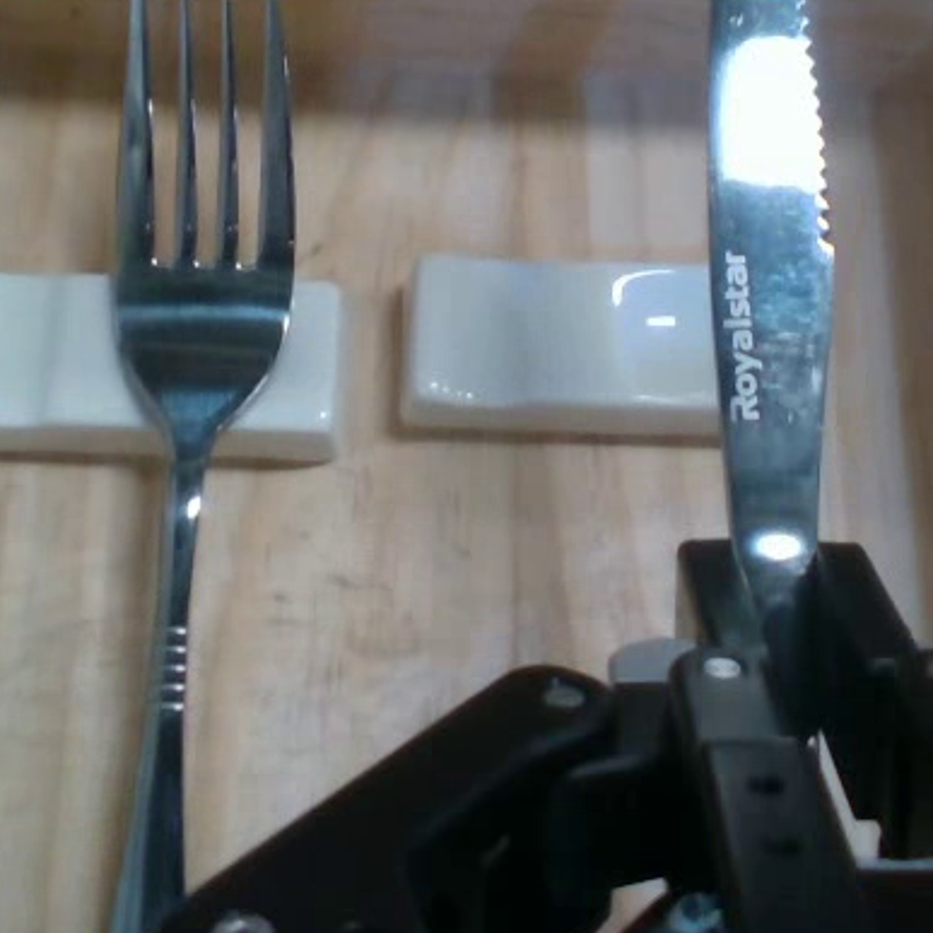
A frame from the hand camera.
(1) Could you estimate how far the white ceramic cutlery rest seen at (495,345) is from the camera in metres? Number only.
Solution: 0.279
